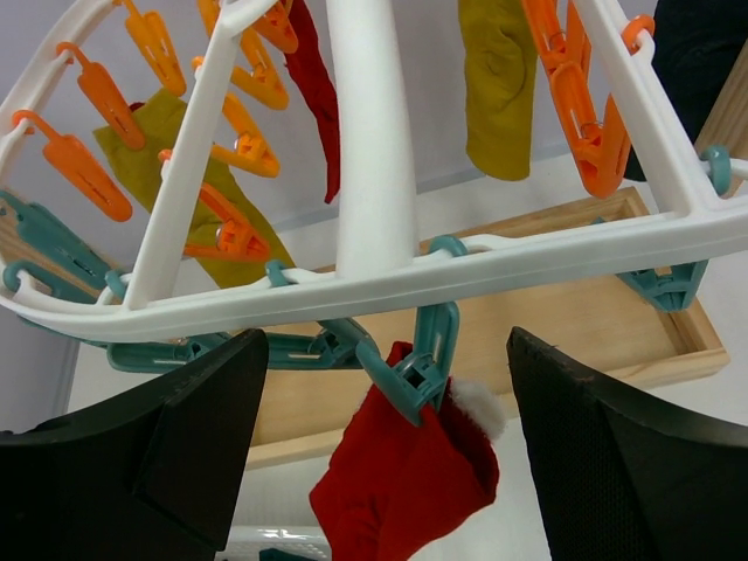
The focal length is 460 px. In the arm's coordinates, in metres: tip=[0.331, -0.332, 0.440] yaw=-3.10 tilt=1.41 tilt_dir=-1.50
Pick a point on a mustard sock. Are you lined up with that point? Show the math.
Mustard sock: at (136, 168)
Where the gripper would land if lowered straight down: (465, 490)
Gap right in the picture ≈ -0.196 m
Gap up in the picture ≈ 0.176 m
Picture right, in the arm's axes = (cos(yaw), sin(yaw)) = (cos(-3.10), sin(-3.10)) = (-0.999, -0.042)
Picture up, in the arm's axes = (-sin(yaw), cos(yaw)) = (0.042, -0.999)
Move = gap right · picture right + gap up · picture up = -0.196 · (-0.999, -0.042) + 0.176 · (0.042, -0.999) = (0.203, -0.168) m
Target = tip + move = (0.331, -0.332) + (0.203, -0.168) = (0.534, -0.500) m
Distance to move = √(0.203² + (-0.168)²) = 0.264 m
Lined up (within 0.02 m)? 0.264 ≥ 0.02, so no
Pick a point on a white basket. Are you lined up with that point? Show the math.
White basket: at (248, 540)
Where the gripper would land if lowered straight down: (465, 490)
Gap right in the picture ≈ -0.205 m
Gap up in the picture ≈ -0.051 m
Picture right, in the arm's axes = (cos(yaw), sin(yaw)) = (cos(-3.10), sin(-3.10)) = (-0.999, -0.042)
Picture up, in the arm's axes = (-sin(yaw), cos(yaw)) = (0.042, -0.999)
Move = gap right · picture right + gap up · picture up = -0.205 · (-0.999, -0.042) + (-0.051) · (0.042, -0.999) = (0.203, 0.060) m
Target = tip + move = (0.331, -0.332) + (0.203, 0.060) = (0.534, -0.272) m
Distance to move = √(0.203² + 0.060²) = 0.212 m
Lined up (within 0.02 m)? 0.212 ≥ 0.02, so no
